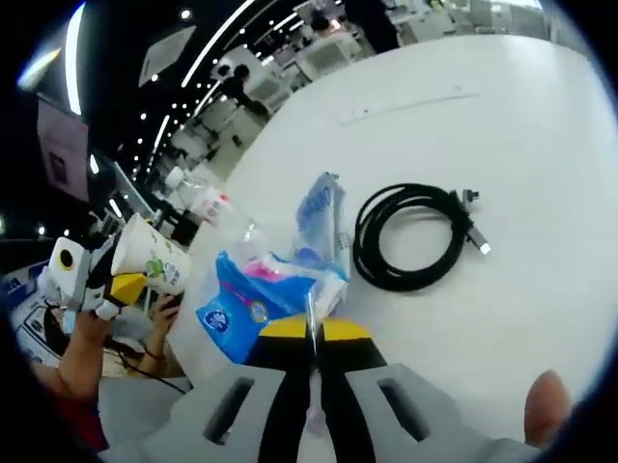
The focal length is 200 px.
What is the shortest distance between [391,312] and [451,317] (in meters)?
0.052

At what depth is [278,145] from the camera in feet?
1.769

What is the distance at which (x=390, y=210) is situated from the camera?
0.609 ft

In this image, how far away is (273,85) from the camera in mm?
2215

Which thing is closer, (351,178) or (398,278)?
(398,278)

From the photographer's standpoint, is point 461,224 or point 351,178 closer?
point 461,224

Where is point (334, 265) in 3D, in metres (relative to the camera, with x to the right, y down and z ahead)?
(0.013, 0.024, 0.126)

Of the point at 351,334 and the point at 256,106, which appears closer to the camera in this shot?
the point at 351,334

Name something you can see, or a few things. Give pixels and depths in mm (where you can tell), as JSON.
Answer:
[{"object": "blue plastic packet", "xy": [256, 298]}, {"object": "long white table", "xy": [503, 145]}, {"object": "white cap", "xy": [175, 177], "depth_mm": 254}, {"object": "coiled black cable", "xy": [410, 237]}]

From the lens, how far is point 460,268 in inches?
5.30

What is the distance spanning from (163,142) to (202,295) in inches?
242.20

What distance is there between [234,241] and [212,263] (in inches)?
3.03

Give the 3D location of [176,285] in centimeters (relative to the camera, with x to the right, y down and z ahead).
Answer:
(-14.8, 6.2, 17.9)

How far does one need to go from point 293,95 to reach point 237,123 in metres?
4.131

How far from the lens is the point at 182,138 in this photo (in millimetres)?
4440

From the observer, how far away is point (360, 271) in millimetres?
190

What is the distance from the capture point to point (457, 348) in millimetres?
103

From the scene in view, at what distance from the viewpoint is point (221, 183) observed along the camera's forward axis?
196.6 centimetres
